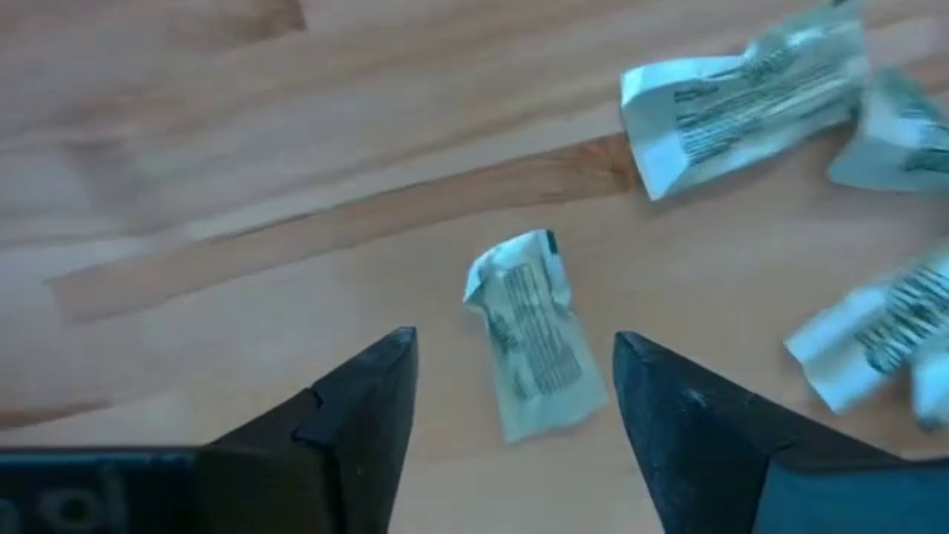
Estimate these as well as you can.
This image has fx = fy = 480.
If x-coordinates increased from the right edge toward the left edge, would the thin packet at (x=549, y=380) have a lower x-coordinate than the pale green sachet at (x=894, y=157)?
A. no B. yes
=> A
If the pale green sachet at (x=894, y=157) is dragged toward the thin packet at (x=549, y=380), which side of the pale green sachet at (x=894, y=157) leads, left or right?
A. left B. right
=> A
